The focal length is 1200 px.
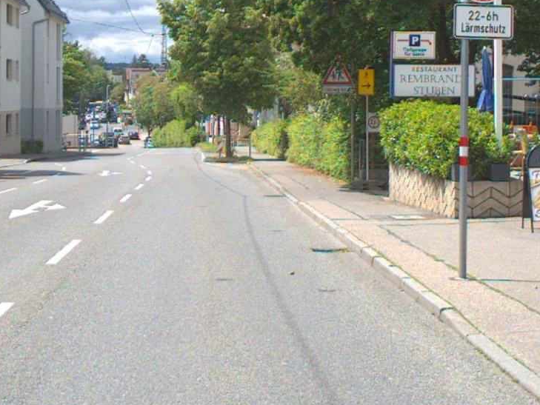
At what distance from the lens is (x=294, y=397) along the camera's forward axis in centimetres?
713

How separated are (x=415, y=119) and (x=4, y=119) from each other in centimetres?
4325

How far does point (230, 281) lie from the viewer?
40.6 ft

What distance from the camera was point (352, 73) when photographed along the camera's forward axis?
30589 mm

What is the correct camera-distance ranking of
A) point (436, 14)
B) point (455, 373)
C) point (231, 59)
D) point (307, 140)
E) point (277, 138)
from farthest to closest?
point (277, 138)
point (231, 59)
point (307, 140)
point (436, 14)
point (455, 373)

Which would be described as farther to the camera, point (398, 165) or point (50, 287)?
point (398, 165)

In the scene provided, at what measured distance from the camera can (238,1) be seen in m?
59.1

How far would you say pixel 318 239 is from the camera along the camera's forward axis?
17609 millimetres

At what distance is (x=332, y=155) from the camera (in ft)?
116

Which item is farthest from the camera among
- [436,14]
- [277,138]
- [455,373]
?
[277,138]

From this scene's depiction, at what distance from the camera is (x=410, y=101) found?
25.9 metres

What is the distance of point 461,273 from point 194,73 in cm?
4662

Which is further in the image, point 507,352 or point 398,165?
point 398,165

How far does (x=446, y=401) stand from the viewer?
721 cm

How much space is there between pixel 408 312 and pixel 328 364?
274 centimetres

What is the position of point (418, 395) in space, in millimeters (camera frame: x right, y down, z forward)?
(886, 1092, 7231)

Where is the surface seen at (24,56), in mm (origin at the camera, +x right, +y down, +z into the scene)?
(-15337, -8710, 74183)

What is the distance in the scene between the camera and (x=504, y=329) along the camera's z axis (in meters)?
9.21

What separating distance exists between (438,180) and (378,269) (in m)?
6.82

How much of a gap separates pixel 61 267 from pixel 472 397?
692 centimetres

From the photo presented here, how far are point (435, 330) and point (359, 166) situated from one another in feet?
73.5

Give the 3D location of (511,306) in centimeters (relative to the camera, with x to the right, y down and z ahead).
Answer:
(203, 83, 1020)

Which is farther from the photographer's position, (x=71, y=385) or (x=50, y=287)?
(x=50, y=287)
